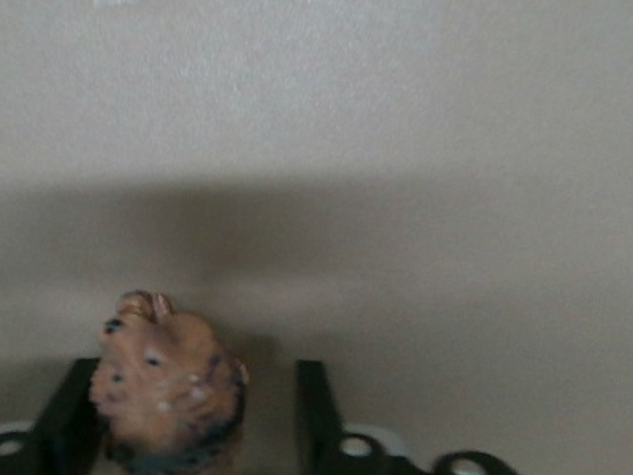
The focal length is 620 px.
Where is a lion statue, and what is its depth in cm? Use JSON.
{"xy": [170, 369], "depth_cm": 12.3}
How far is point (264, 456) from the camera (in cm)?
19.2
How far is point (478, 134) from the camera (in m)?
0.187
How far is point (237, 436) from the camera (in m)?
0.134
